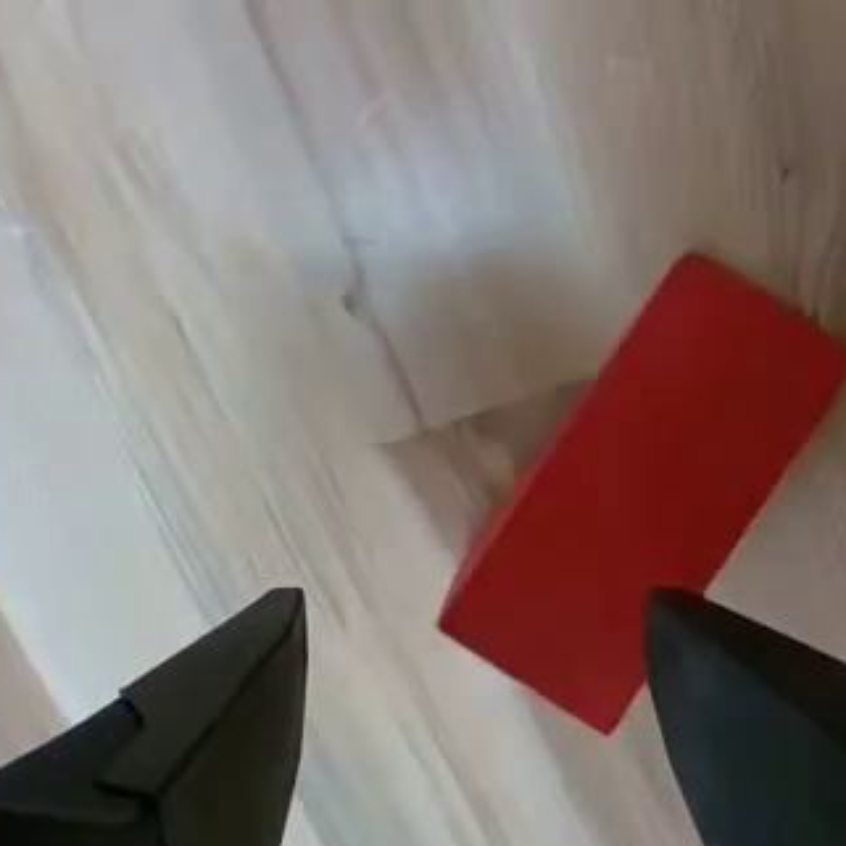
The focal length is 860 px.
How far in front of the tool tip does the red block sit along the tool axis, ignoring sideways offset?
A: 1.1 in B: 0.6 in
B
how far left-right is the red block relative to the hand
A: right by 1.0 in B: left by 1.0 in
A
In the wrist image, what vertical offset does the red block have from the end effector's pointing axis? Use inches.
Up by 0.6 in.
